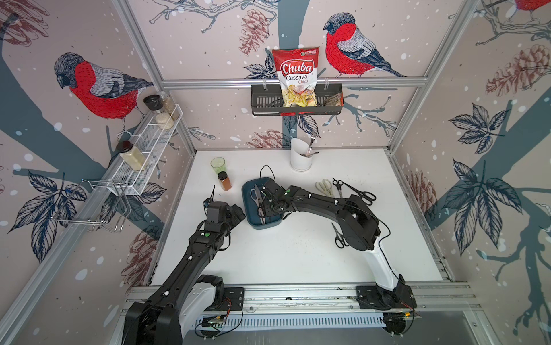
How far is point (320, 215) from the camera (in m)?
0.632
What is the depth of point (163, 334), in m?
0.387
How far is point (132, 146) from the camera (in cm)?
67.2
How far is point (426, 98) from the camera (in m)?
0.981
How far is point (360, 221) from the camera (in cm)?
57.6
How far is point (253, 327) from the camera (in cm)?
70.1
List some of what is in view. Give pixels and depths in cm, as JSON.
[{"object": "green glass cup", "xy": [218, 164], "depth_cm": 111.5}, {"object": "yellow spice jar brown lid", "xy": [134, 157], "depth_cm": 67.8}, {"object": "utensils in cup", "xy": [313, 133], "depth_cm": 121.8}, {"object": "white utensil holder cup", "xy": [301, 160], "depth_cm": 106.0}, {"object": "clear spice jar back", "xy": [168, 105], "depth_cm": 86.0}, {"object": "black lid spice jar", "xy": [155, 103], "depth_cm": 78.8}]
